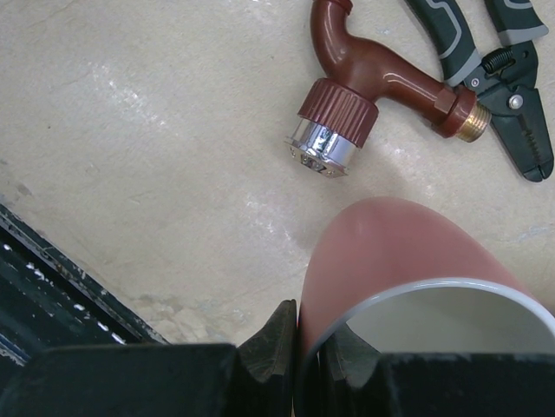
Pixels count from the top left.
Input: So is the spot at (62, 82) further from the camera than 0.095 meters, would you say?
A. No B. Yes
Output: B
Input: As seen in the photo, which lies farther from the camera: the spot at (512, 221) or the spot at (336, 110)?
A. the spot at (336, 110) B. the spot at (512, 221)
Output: B
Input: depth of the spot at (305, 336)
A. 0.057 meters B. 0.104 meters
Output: B
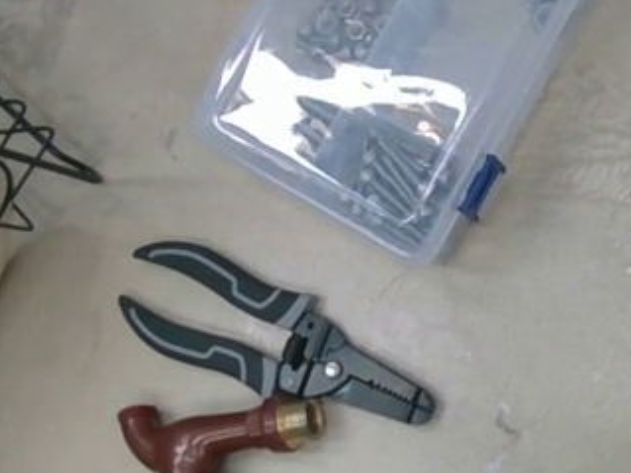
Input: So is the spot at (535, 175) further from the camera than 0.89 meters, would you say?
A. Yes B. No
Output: B
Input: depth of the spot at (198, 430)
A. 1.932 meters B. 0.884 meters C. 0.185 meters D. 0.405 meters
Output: D
